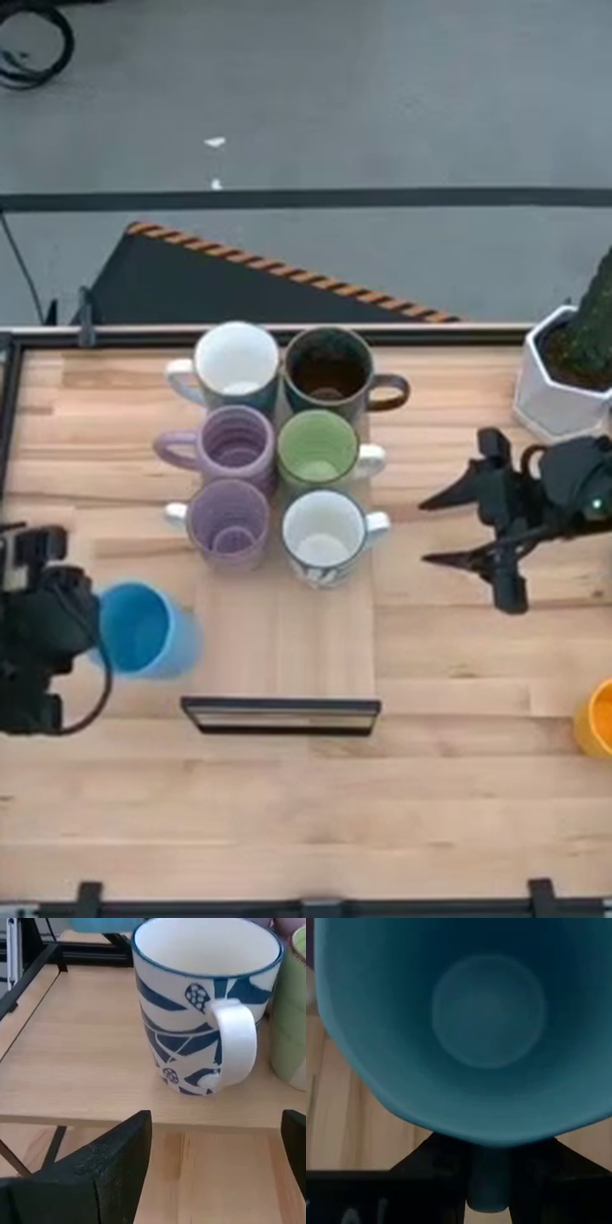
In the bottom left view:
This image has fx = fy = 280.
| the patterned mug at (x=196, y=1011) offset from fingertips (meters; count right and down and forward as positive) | -0.01, -0.03, 0.05 |
